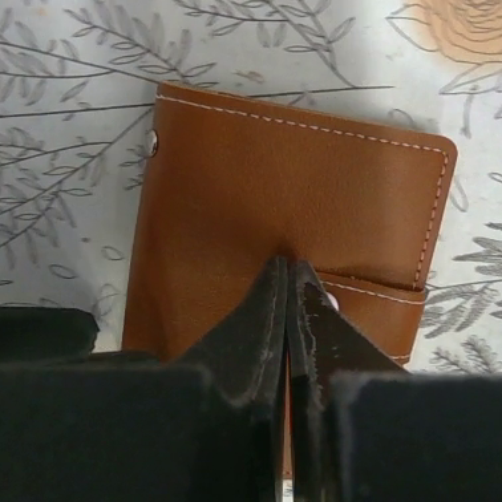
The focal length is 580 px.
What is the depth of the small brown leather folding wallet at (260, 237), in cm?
15.8
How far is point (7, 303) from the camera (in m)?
0.166
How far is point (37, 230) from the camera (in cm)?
16.1
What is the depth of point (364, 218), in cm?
15.3
